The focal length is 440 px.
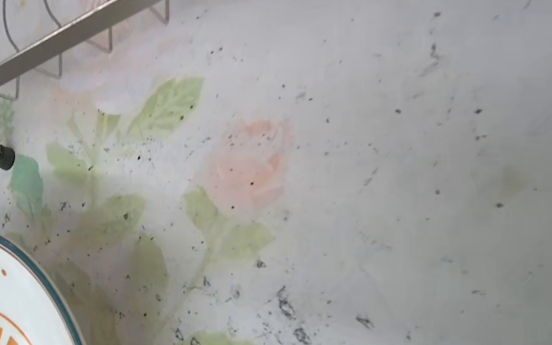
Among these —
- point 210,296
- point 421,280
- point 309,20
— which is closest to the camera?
point 421,280

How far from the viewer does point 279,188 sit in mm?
229

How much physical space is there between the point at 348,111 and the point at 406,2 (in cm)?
4.8

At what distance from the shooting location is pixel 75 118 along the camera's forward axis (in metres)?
0.28

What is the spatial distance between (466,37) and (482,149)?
0.04 m

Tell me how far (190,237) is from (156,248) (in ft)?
0.07

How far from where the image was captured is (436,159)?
0.21 meters

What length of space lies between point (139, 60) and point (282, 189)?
0.12 meters

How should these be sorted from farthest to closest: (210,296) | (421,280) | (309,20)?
(309,20), (210,296), (421,280)

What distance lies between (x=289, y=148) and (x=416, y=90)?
55mm

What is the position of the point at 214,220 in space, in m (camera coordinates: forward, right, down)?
(0.234, -0.032, 0.024)

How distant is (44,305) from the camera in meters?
0.18

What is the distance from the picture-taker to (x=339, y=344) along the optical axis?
8.06 inches

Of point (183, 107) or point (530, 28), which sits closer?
point (530, 28)

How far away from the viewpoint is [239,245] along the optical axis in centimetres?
22.8

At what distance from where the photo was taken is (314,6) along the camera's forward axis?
24.7 cm

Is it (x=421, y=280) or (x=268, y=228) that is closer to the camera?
(x=421, y=280)

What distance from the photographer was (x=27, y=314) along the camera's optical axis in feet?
0.63

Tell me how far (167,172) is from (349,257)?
10.5 centimetres

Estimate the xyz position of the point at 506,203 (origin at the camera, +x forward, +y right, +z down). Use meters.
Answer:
(0.205, 0.082, 0.014)

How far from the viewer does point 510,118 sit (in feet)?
0.70

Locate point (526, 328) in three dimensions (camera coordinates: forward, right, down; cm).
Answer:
(19.2, 8.7, 5.5)
